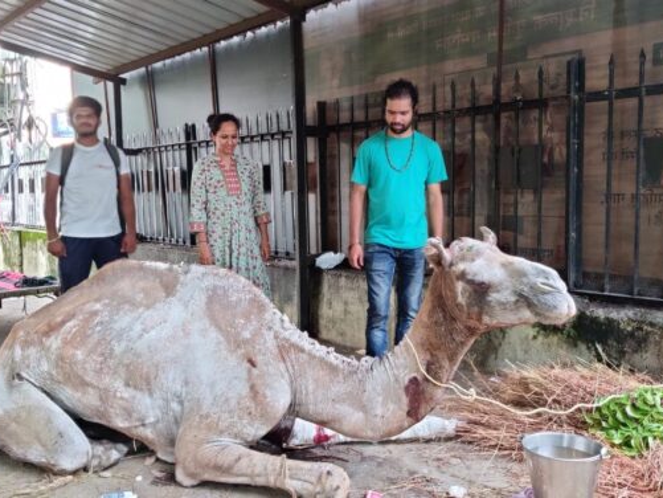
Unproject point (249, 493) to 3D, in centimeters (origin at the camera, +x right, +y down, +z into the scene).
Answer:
(-39, 117, 292)

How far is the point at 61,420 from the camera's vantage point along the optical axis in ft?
10.2

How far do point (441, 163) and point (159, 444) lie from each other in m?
2.57

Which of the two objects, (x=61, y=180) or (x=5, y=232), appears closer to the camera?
(x=61, y=180)

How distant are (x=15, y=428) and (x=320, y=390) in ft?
5.36

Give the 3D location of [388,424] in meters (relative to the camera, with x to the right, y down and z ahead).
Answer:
(0.26, 0.81, 2.84)

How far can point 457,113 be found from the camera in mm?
5254

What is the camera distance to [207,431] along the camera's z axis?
2.86 meters

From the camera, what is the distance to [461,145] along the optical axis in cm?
562

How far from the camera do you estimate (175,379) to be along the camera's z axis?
302cm

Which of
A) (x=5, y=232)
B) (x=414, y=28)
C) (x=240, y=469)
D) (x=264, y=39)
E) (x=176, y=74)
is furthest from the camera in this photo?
(x=5, y=232)

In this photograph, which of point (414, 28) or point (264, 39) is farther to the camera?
point (264, 39)

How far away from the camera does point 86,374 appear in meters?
3.14

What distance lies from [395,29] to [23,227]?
368 inches

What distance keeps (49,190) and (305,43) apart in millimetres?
3612

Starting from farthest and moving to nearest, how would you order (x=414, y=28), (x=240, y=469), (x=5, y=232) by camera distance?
1. (x=5, y=232)
2. (x=414, y=28)
3. (x=240, y=469)

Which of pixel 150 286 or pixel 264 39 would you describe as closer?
pixel 150 286

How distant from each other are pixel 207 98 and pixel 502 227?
4.82 meters

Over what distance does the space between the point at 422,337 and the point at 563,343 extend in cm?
229

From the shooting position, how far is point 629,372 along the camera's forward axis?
4.17 m

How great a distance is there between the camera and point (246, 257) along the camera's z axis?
15.9 ft

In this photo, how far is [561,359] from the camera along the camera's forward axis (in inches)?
180

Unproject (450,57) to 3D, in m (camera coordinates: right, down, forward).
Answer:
(1.10, -1.77, 5.70)
